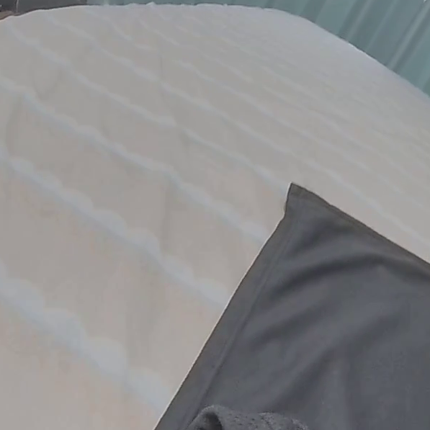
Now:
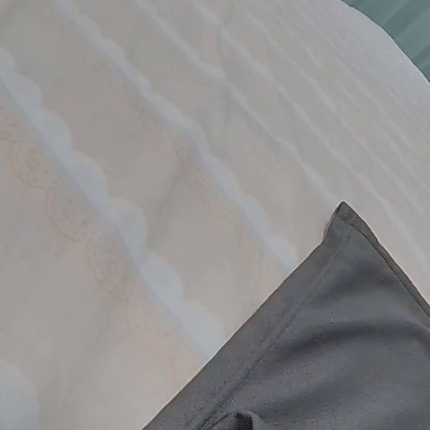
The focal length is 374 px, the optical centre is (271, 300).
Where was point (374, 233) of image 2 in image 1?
[325, 198]
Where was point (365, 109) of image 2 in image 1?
[298, 101]
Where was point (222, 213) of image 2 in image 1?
[204, 218]
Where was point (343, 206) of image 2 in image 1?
[293, 186]
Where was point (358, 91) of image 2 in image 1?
[288, 87]
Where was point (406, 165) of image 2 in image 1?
[346, 135]
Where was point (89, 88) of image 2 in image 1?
[87, 164]
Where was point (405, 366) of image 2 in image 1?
[374, 285]
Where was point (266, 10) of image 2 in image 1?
[190, 49]
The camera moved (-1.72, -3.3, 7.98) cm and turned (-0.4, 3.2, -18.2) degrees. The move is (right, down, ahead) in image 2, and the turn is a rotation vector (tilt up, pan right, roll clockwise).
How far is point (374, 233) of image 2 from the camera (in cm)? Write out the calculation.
Match in image 1: (325, 198)
Lens distortion: small
With the camera's turn undone = (325, 198) rotated by (0.4, -3.2, 18.2) degrees = (334, 215)
Disparity in x = 334 − 374 = -40 px
Pixels from centre = 334 − 271 = 63 px
Depth = (focal length × move right − pixels from centre × move ahead) / disparity = (374 × (-1.72) − 63 × 7.98) / (-40) = (-643.28 − 502.74) / (-40) = -1146.02 / (-40) = 28.7 cm
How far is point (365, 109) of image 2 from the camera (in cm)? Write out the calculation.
Match in image 1: (298, 101)
Lens distortion: too large to triangulate
Depth by eye ≈ 43.8 cm
